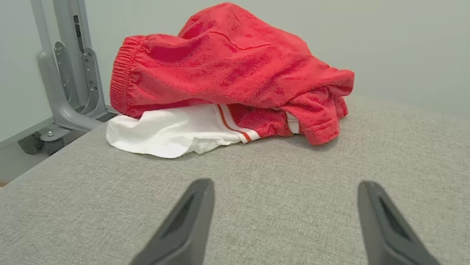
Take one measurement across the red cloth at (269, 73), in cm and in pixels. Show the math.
Physical span: about 23.5 cm
Edge pixels: (119, 51), (351, 86)
Span in the image = sqrt((351 - 119)^2 + (86 - 51)^2) = 235 px
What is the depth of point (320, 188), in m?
0.295
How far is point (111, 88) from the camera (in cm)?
34.1
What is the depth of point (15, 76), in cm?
80.0
